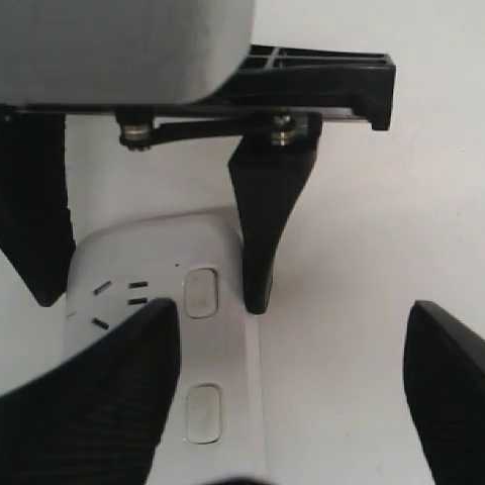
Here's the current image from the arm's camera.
The endmost switch at x=204, y=398: lateral and vertical shift needed to align the TCP in cm? Answer in a sentence. In its own frame, the gripper should go toward the endmost switch at x=204, y=398 by 3.0 cm to the left and 4.7 cm down.
How far should the end effector advance along its axis to be level with the endmost switch at x=204, y=398 in cm? Answer in a sentence. In the gripper's forward direction, the gap from the tips to the endmost switch at x=204, y=398 measures 4.4 cm.
